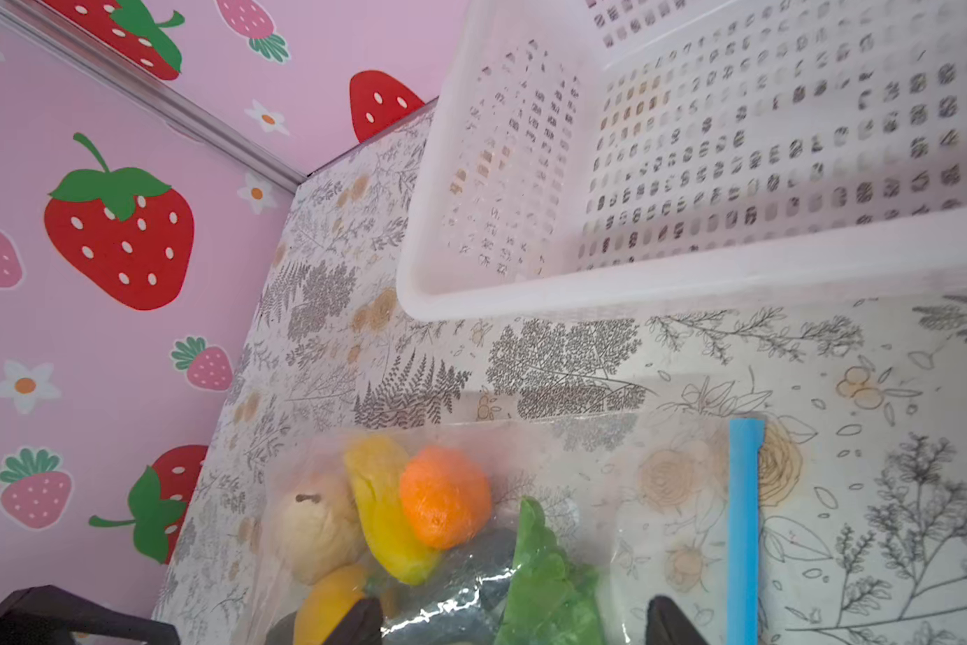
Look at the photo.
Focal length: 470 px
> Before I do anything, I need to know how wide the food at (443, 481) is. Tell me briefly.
Something like 5 cm.
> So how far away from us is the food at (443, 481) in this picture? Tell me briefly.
Roughly 28 cm.
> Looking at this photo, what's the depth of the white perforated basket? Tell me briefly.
Its depth is about 28 cm.
